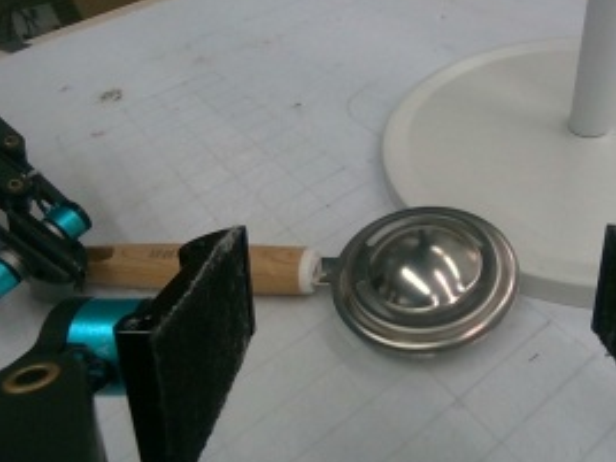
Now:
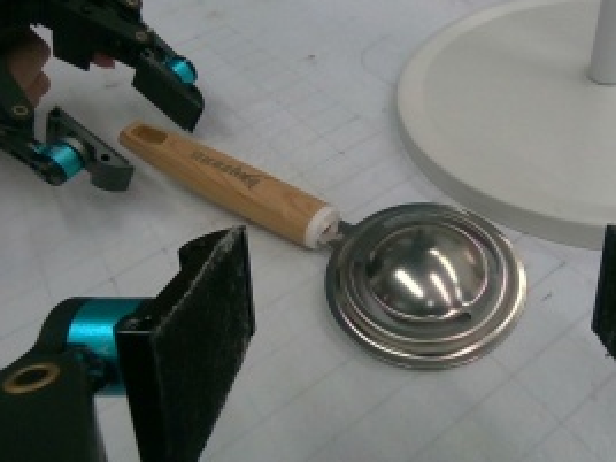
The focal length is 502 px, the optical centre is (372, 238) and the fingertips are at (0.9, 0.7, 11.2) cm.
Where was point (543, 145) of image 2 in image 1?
[526, 200]
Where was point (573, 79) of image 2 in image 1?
[554, 131]
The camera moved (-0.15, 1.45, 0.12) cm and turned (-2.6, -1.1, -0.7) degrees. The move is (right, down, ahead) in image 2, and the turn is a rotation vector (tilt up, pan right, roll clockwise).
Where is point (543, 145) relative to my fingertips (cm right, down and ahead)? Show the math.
Match in image 1: (526, 200)
Lens distortion: small
Without the rotation = (526, 200) rotated by (2.6, 1.1, 0.7) degrees = (538, 179)
Disparity in y = 179 - 145 = 34 px
Pixels from centre = 179 - 238 = -59 px
Depth = (focal length * move down - pixels from centre * move ahead) / disparity = (502 * 1.45 - (-59) * 0.12) / 34 = (727.9 - (-7.08)) / 34 = 734.98 / 34 = 21.6 cm
Right of the camera = (x - centre x) * depth / focal length = (543 - 372) * 21.6 / 502 = 7.4 cm
Down from the camera = (y - centre y) * depth / focal length = (145 - 238) * 21.6 / 502 = -4.0 cm
From the fingertips = (right, down, depth) - fingertips = (7.4, -4.0, 21.6) - (0.9, 0.7, 11.2) = (6.5, -4.7, 10.4) cm
Between the fingers? no
